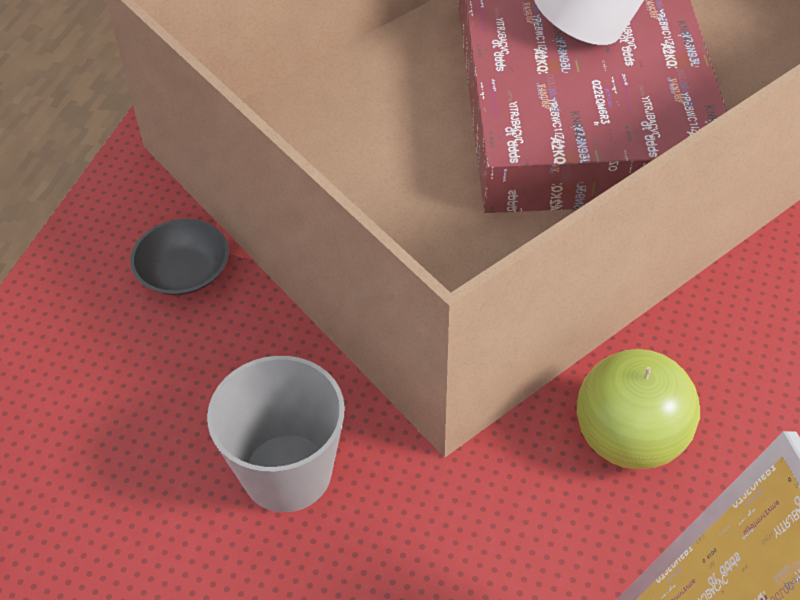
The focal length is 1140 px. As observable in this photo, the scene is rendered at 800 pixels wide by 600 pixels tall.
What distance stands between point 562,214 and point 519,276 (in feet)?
0.812

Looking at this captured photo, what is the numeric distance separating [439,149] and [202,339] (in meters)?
0.268

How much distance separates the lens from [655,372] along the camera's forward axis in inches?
29.06

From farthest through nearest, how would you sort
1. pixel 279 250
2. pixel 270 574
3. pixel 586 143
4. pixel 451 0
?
pixel 451 0 → pixel 586 143 → pixel 279 250 → pixel 270 574

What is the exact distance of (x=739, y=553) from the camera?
1.895 feet

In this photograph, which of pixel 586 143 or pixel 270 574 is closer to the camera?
pixel 270 574

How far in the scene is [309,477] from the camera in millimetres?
720

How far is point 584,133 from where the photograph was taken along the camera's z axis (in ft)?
2.959

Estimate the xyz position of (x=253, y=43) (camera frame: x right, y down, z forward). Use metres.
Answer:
(-0.126, -0.221, 0.980)

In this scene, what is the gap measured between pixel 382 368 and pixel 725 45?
49.3cm

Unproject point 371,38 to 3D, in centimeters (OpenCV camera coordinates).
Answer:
(-2.7, -24.5, 106.3)

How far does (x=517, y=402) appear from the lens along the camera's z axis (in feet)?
2.655

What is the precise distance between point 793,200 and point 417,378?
1.237 ft

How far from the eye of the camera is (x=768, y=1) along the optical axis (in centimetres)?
108.9

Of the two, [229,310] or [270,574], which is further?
[229,310]

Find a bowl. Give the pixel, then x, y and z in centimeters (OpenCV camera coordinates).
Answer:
(179, 256), at (-17.4, -3.4, 89.8)

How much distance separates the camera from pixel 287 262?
838mm

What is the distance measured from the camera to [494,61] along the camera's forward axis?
958 mm
